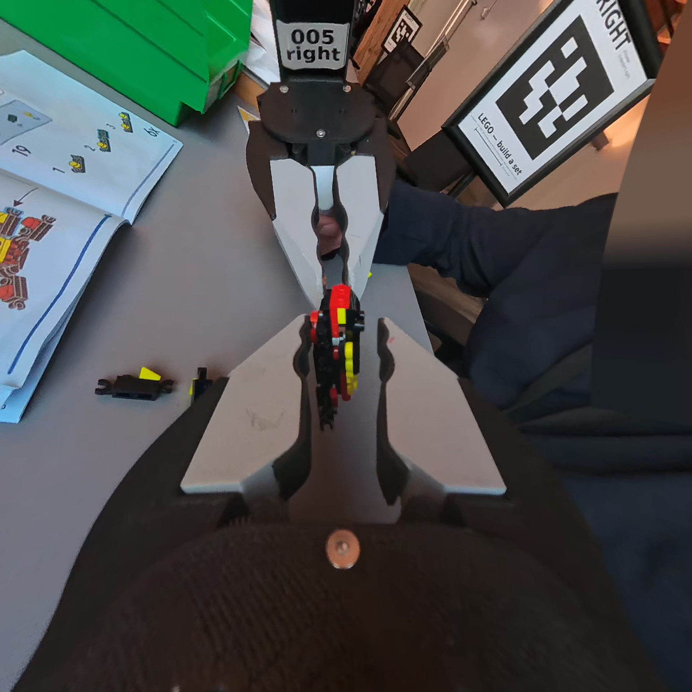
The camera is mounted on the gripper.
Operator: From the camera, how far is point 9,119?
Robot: 16.7cm
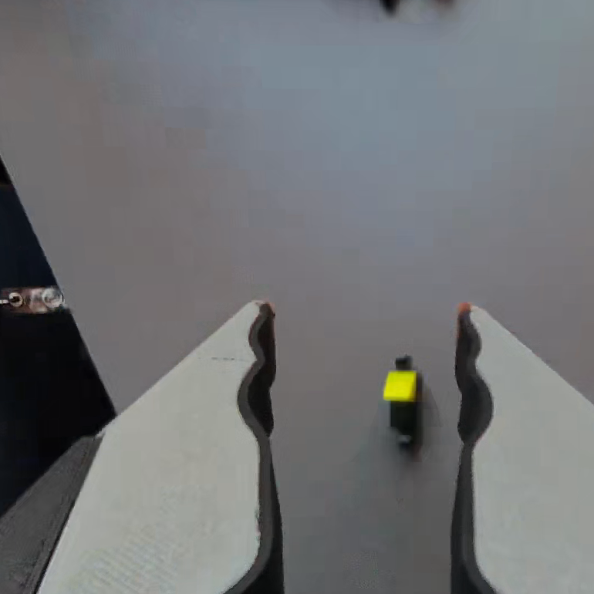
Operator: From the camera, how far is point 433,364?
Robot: 17.9cm
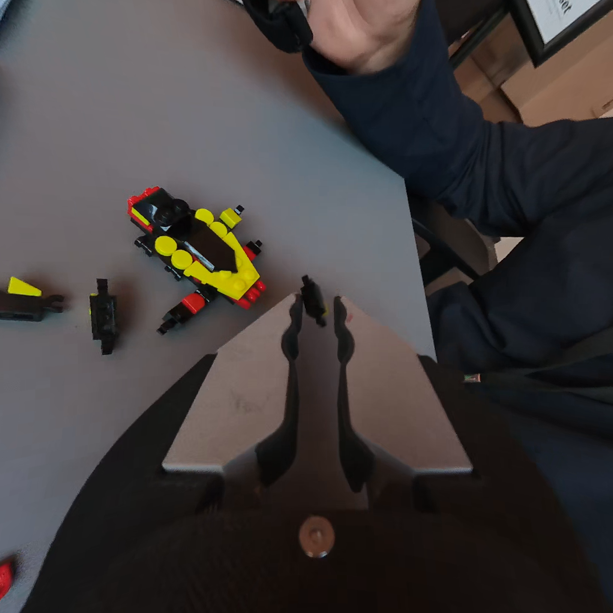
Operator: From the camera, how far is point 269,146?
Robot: 22.1cm
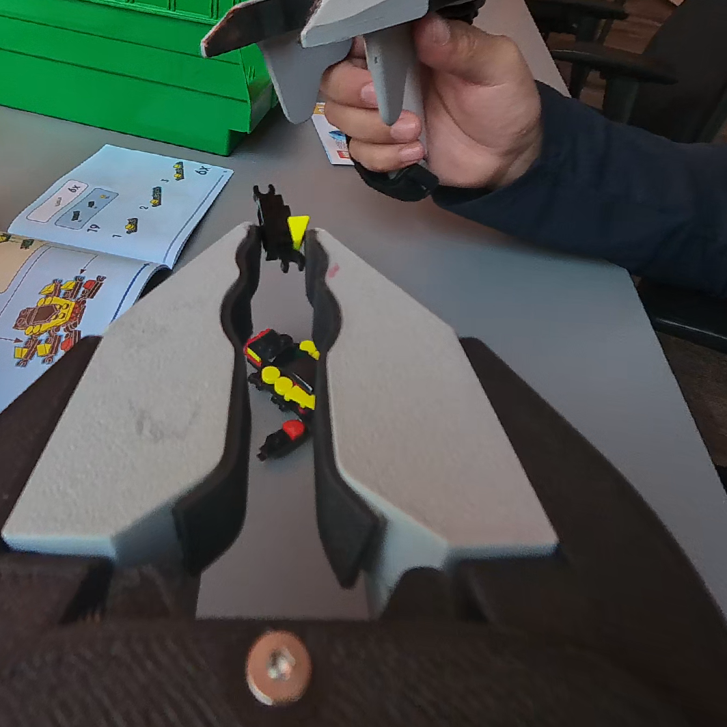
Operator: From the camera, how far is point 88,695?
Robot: 5.0cm
